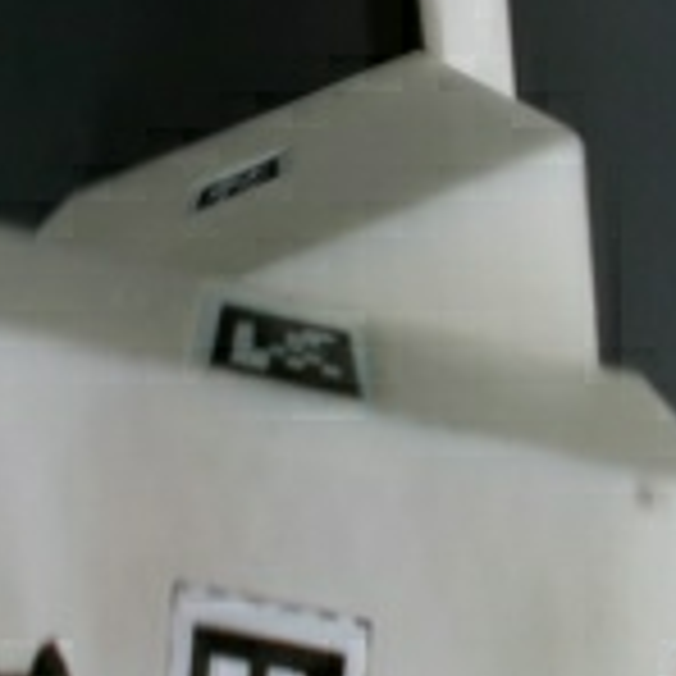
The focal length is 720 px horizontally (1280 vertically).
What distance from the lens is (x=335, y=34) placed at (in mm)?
242

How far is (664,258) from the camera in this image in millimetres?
263

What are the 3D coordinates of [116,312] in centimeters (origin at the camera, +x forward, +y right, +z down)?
(9.8, -3.0, -0.2)

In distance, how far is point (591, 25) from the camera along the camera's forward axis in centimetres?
24.8

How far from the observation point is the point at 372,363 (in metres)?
0.10

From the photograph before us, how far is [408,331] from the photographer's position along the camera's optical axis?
118mm

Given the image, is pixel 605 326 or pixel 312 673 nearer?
pixel 312 673

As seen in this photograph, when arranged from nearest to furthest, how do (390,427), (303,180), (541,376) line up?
(390,427) < (541,376) < (303,180)

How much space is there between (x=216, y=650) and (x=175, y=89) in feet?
0.55

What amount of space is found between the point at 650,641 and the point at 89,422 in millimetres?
74

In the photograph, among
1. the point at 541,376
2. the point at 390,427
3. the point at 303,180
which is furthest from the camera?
the point at 303,180

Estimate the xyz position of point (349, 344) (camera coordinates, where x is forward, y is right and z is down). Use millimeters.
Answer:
(109, 2, 1)

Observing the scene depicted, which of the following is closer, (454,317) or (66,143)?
(454,317)

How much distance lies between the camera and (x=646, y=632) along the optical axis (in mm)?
96

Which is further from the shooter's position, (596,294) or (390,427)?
(596,294)

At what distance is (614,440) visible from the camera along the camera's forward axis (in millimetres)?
101

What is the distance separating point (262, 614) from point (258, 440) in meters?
0.01

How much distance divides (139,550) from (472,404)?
0.05 metres

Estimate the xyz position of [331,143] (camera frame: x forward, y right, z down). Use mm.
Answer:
(174, -2, -26)

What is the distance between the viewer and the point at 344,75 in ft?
0.80

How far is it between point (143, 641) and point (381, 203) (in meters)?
0.06

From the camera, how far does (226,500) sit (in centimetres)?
8.9
